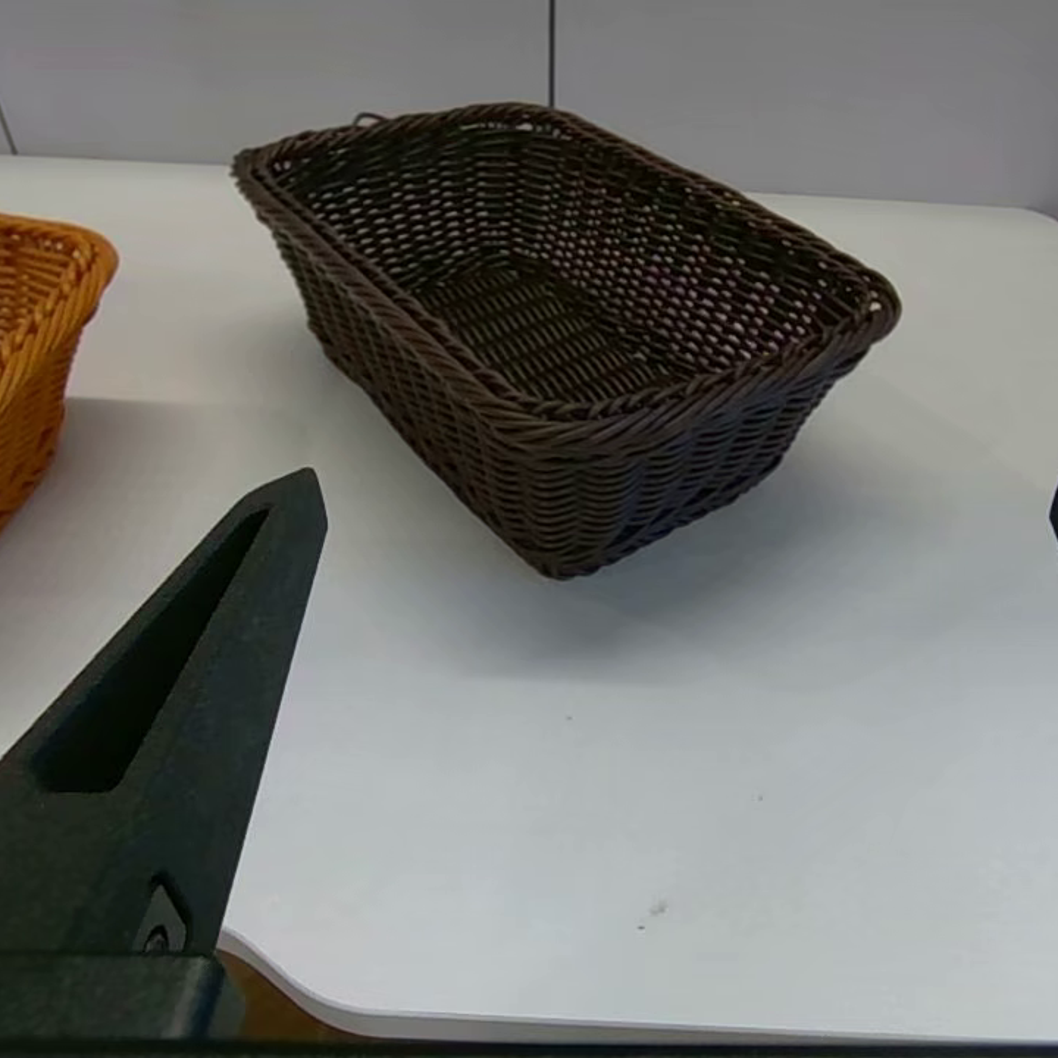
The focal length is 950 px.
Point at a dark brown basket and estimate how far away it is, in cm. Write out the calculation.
Position in the image: (594, 328)
Edge pixels: (397, 428), (652, 154)
Size in pixels = √((652 − 397)² + (428 − 154)²) = 374 px
Physical size ≈ 19.0 cm
Depth = focal length × physical size ÷ size in pixels = 950 × 19.0 ÷ 374 = 48.3 cm
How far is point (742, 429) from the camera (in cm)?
37.9
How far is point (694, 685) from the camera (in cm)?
35.8
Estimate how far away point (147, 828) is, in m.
0.076
